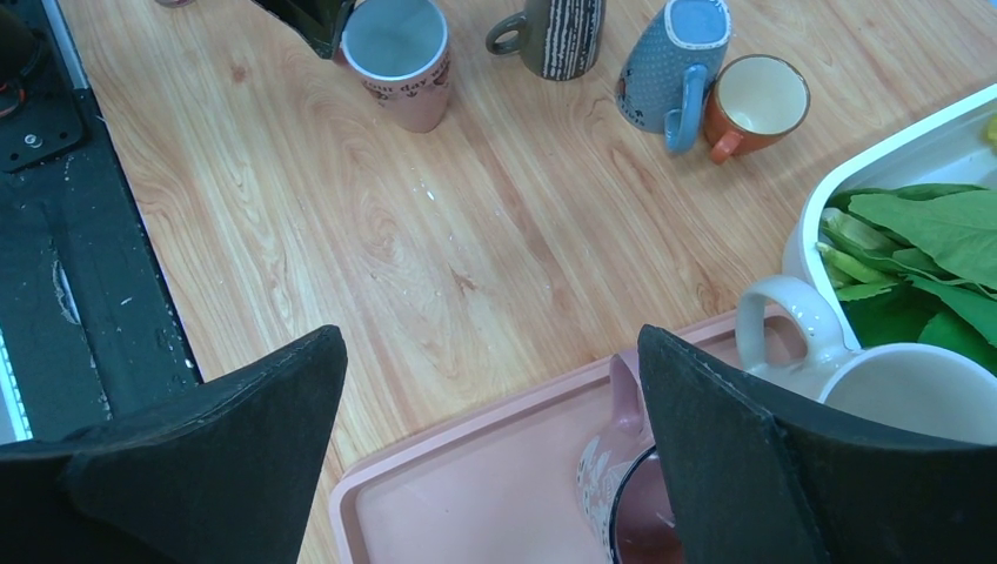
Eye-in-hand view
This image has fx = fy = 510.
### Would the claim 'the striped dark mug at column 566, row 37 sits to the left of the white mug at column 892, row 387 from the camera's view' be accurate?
yes

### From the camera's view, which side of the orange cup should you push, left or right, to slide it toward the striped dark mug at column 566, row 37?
right

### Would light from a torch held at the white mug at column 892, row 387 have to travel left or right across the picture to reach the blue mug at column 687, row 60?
left

